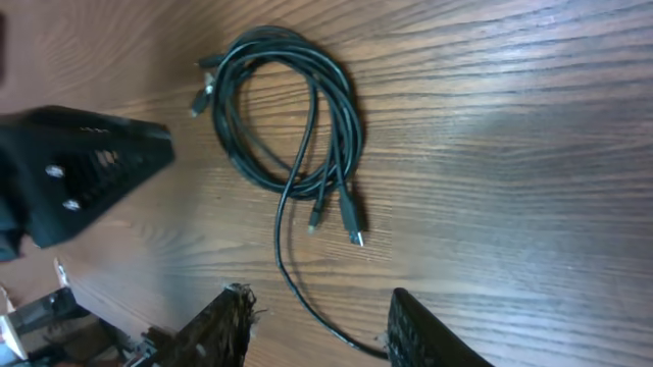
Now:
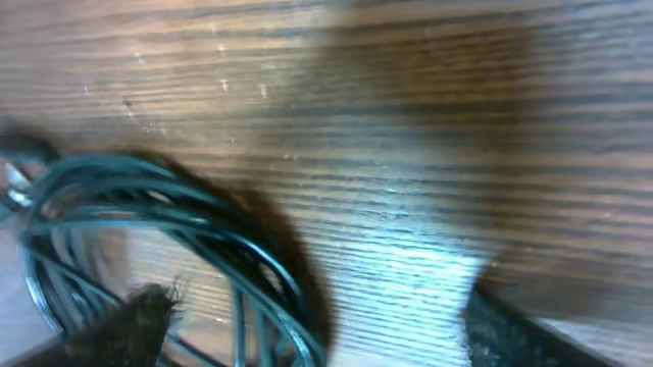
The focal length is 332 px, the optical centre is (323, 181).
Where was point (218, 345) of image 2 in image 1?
[250, 256]
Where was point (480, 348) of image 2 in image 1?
on the gripper
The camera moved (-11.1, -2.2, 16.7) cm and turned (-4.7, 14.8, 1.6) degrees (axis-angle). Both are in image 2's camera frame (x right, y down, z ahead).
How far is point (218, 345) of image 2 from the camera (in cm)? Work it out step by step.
Same point in image 1: (250, 256)
Lens distortion: small
Corrected for the turn = (250, 256) rotated by (4.7, -14.8, -1.6) degrees = (156, 237)
Parallax in y = 237 - 345 = -108 px
Pixels from centre = 237 - 181 = 56 px
Depth = (focal length * move down - pixels from centre * move ahead) / parallax = (332 * (-2.2) - 56 * 16.7) / (-108) = (-730.4 - 935.2) / (-108) = -1665.6 / (-108) = 15.4 cm
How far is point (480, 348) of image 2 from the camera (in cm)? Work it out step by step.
Same point in image 1: it moves with the camera, so can't triangulate
Depth ~ 8.7 cm
